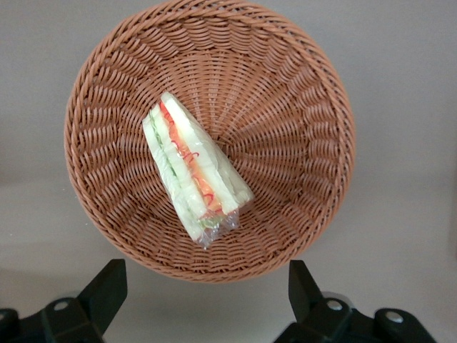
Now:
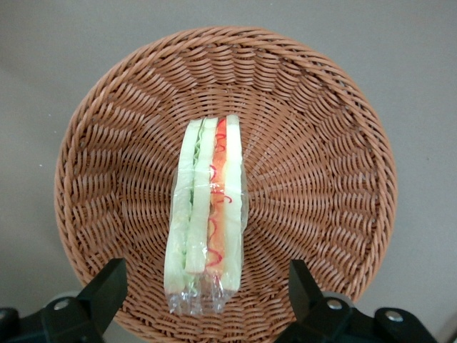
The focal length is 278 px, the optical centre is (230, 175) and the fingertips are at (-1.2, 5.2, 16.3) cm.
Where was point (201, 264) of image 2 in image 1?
[201, 209]
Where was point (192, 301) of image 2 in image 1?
[214, 234]
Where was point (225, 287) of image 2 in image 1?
[228, 212]
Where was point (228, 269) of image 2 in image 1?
[221, 198]
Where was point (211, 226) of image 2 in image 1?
[195, 180]
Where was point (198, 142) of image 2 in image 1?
[156, 131]
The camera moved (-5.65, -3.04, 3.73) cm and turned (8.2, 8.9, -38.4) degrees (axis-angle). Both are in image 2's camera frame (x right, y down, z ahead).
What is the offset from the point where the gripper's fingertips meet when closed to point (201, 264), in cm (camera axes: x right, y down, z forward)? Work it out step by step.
In image 1: (201, 209)
Lens distortion: small
Without the rotation = (201, 209) rotated by (-8.2, -8.9, 38.4) degrees = (129, 208)
Parallax in x = 129 − 201 = -72 px
Pixels from centre = 129 − 230 = -101 px
Depth = (focal length × move right − pixels from centre × move ahead) ÷ parallax = (278 × (-5.65) − (-101) × 3.73) ÷ (-72) = (-1570.7 − (-376.73)) ÷ (-72) = -1193.97 ÷ (-72) = 16.6 cm
Right of the camera = (x − centre x) × depth ÷ focal length = (201 − 230) × 16.6 ÷ 278 = -1.7 cm
Down from the camera = (y − centre y) × depth ÷ focal length = (264 − 175) × 16.6 ÷ 278 = 5.3 cm
Offset = (right, down, depth) − fingertips = (-1.7, 5.3, 16.6) − (-1.2, 5.2, 16.3) = (-0.5, 0.1, 0.3) cm
Is that point where the fingertips would close? yes
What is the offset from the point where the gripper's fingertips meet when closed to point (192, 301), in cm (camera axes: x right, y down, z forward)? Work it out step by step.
In image 1: (214, 234)
Lens distortion: small
Without the rotation = (214, 234) rotated by (-8.2, -8.9, 38.4) degrees = (122, 237)
Parallax in x = 122 − 192 = -70 px
Pixels from centre = 122 − 230 = -108 px
Depth = (focal length × move right − pixels from centre × move ahead) ÷ parallax = (278 × (-5.65) − (-108) × 3.73) ÷ (-70) = (-1570.7 − (-402.84)) ÷ (-70) = -1167.86 ÷ (-70) = 16.7 cm
Right of the camera = (x − centre x) × depth ÷ focal length = (192 − 230) × 16.7 ÷ 278 = -2.3 cm
Down from the camera = (y − centre y) × depth ÷ focal length = (301 − 175) × 16.7 ÷ 278 = 7.6 cm
Offset = (right, down, depth) − fingertips = (-2.3, 7.6, 16.7) − (-1.2, 5.2, 16.3) = (-1.1, 2.4, 0.4) cm
Is that point where the fingertips would close? no
